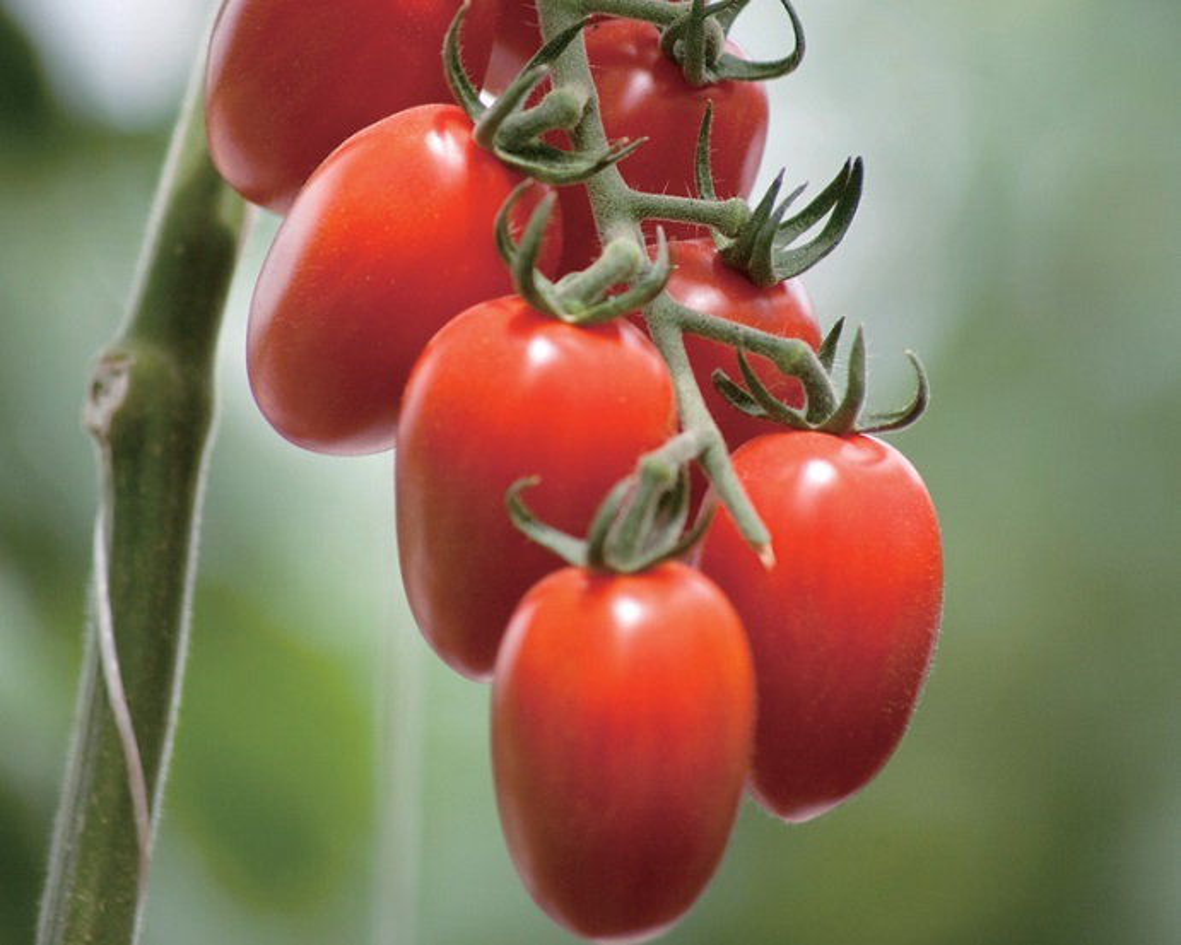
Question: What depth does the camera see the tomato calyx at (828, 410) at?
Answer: The camera sees the tomato calyx at (828, 410) at a depth of 0.278 m.

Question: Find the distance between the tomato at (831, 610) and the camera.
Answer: Along the camera's viewing axis, the tomato at (831, 610) is 0.268 m out.

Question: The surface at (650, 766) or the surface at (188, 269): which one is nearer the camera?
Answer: Looking at the surface at (650, 766) and the surface at (188, 269), what sits nearer the lens is the surface at (650, 766).

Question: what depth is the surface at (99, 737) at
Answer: The camera sees the surface at (99, 737) at a depth of 0.332 m.

